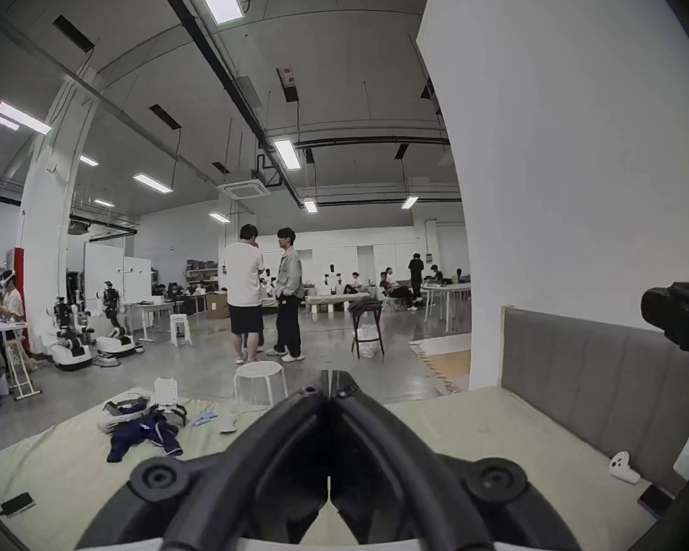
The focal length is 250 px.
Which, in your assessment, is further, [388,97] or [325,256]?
[325,256]

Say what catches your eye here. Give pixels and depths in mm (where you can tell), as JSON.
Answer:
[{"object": "white controller", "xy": [624, 468]}, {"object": "phone", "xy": [16, 504]}, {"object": "white stool", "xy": [260, 369], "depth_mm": 1543}]

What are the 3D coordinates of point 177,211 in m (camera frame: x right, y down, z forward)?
(-7.209, -2.771, 8.953)

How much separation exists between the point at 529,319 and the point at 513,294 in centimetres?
24.3

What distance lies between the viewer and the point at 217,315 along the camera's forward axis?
6.985 meters

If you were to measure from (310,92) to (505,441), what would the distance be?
21.547 ft

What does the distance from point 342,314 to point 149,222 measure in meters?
9.653

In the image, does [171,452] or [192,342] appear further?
[192,342]

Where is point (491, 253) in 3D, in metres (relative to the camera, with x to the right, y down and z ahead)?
(0.816, -0.120, 1.225)

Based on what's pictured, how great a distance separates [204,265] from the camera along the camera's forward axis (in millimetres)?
8950

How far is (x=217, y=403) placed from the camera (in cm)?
97.9

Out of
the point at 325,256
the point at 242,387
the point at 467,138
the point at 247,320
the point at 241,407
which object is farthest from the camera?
the point at 325,256

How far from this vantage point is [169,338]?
4127mm

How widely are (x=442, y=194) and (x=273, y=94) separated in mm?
7537

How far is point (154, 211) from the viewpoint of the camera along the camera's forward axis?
29.513 ft

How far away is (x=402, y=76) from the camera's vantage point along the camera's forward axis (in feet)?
14.155

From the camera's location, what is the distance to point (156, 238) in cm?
885.0

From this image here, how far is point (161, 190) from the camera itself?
4.740 meters
